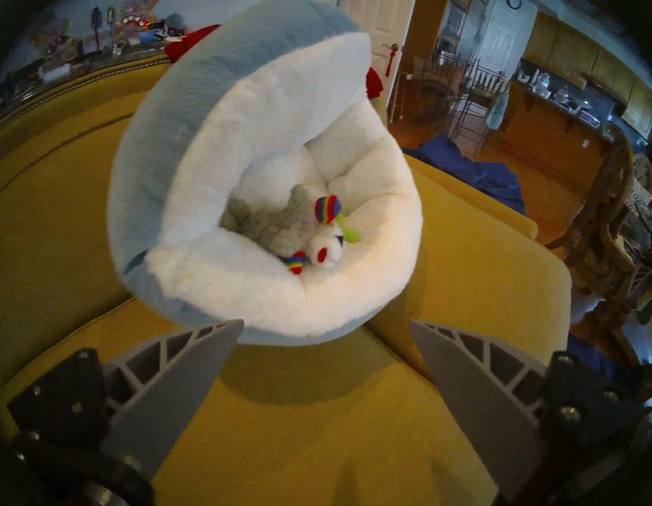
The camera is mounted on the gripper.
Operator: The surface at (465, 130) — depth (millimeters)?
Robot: ~3407 millimeters
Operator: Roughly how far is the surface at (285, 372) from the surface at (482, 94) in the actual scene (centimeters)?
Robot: ~339.3 centimeters
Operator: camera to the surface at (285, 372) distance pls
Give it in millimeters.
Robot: ~321 millimeters
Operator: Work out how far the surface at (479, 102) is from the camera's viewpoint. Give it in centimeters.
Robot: ~254.7 centimeters
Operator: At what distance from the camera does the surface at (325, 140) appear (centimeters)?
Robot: ~49.5 centimeters
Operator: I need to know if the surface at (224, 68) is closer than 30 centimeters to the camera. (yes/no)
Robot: yes
